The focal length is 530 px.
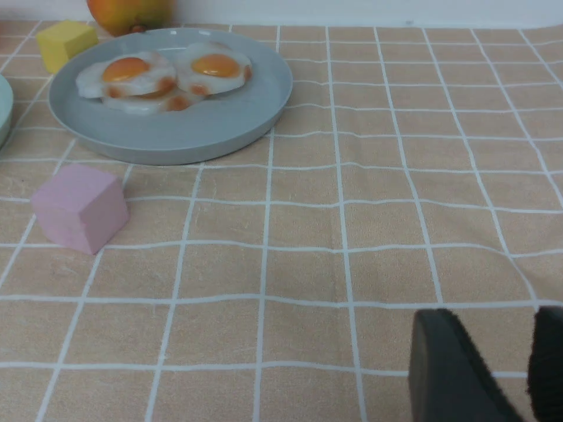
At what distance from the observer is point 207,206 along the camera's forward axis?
341 millimetres

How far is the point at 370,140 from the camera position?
397 mm

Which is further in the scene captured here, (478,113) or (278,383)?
(478,113)

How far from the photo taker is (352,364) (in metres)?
0.26

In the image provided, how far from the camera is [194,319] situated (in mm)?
276

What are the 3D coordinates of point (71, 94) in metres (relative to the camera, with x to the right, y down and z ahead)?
(-0.167, -0.093, 0.425)

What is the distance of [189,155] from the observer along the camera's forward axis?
1.203 feet

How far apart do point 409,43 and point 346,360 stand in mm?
364

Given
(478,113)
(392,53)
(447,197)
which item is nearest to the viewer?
(447,197)

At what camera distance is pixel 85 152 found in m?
0.38

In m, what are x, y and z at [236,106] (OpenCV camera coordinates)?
(-0.036, -0.083, 0.425)

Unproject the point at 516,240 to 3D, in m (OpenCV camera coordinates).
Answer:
(0.141, 0.017, 0.320)

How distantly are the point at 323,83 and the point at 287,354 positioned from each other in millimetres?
271

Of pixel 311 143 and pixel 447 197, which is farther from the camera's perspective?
pixel 311 143

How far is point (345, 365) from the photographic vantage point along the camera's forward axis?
257 mm

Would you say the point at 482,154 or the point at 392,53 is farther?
the point at 392,53

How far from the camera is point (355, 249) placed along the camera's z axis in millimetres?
313

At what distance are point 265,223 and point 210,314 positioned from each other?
0.247 ft

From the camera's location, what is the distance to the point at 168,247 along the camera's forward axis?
0.31m

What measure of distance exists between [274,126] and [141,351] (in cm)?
21.0

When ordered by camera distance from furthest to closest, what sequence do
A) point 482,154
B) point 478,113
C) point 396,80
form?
point 396,80 → point 478,113 → point 482,154

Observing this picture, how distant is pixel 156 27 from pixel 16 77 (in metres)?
0.13
